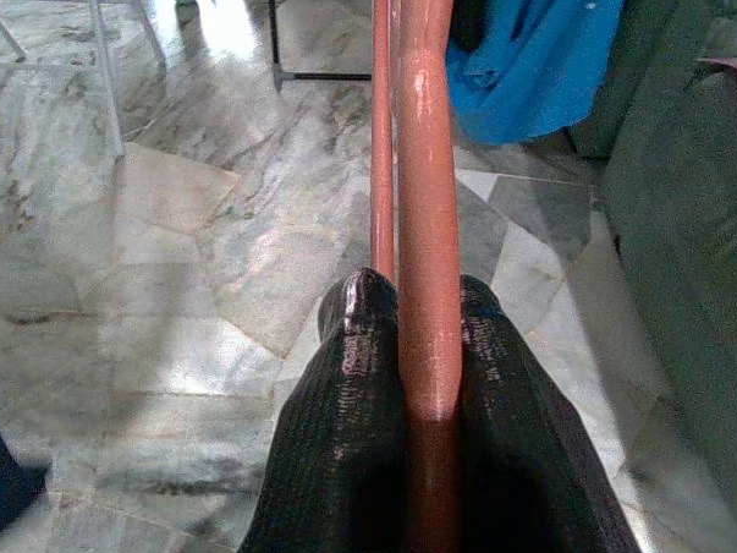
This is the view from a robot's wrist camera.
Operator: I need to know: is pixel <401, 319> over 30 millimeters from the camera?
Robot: yes
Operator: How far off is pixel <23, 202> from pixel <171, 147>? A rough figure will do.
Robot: My estimate is 325 millimeters.
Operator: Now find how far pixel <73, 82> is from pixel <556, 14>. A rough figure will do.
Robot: Close to 1205 millimeters.
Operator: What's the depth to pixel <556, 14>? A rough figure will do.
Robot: Around 800 millimeters.
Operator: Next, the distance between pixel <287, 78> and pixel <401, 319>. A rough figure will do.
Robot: I get 1412 millimeters.
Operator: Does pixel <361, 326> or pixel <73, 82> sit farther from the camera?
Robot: Pixel <73, 82> is farther.
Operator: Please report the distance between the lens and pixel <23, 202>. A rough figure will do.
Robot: Approximately 1053 millimeters.
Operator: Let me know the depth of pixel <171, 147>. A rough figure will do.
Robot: It's about 1177 millimeters away.
